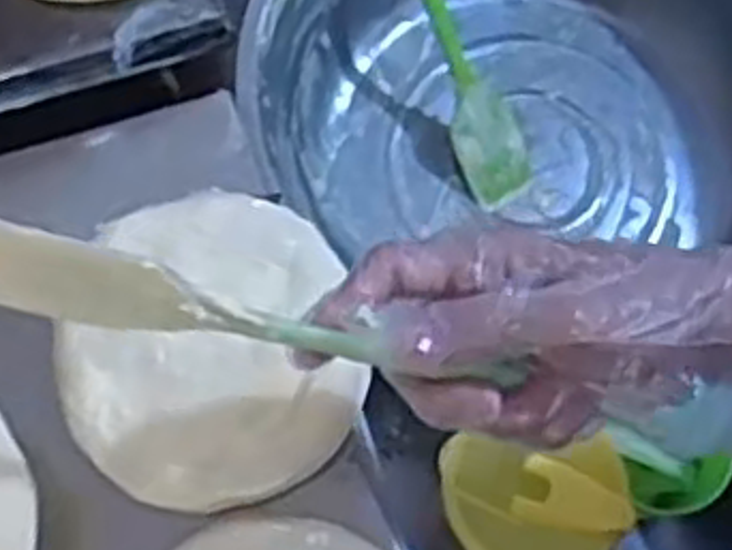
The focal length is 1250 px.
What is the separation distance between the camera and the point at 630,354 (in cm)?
43.0

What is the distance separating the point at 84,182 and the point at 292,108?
0.711 feet

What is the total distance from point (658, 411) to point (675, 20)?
1.693 ft

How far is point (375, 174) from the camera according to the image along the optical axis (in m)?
0.873

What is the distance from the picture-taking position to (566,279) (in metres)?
0.435

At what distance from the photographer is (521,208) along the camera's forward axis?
87.3 centimetres

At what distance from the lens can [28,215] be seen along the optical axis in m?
0.658

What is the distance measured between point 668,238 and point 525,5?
20.1 centimetres

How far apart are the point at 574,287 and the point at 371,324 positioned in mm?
72

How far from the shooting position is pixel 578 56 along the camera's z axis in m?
0.915

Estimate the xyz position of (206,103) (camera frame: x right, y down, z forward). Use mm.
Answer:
(-86, -92, 666)

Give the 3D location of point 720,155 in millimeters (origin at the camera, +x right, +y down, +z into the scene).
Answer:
(252, -86, 889)

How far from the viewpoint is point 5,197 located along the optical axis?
0.658 m

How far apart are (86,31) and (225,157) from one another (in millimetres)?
141

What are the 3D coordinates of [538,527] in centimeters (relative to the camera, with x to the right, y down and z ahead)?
(8.4, 12.3, 62.7)

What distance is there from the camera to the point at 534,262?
0.438 metres

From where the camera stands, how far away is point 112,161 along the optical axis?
2.191ft

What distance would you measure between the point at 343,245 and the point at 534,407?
413 mm
